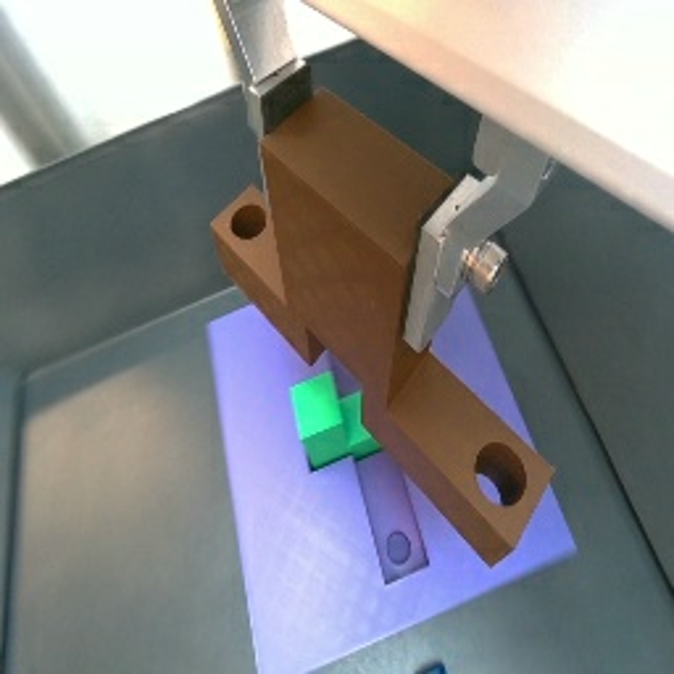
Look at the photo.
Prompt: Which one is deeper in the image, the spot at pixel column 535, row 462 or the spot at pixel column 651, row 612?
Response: The spot at pixel column 651, row 612

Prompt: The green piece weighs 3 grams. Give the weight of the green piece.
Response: 3 grams

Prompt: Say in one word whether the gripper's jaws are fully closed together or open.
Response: Open

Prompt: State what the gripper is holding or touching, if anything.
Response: The gripper is holding a brown block with a hole in each of its two side arms.

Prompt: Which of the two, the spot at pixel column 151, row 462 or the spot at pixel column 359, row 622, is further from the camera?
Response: The spot at pixel column 151, row 462

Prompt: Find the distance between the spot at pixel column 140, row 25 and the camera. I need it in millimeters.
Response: 368 millimeters

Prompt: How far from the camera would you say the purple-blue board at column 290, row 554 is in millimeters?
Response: 303 millimeters

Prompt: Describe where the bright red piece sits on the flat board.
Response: The bright piece is green, not red, and it sits in a recess near the middle of the board.

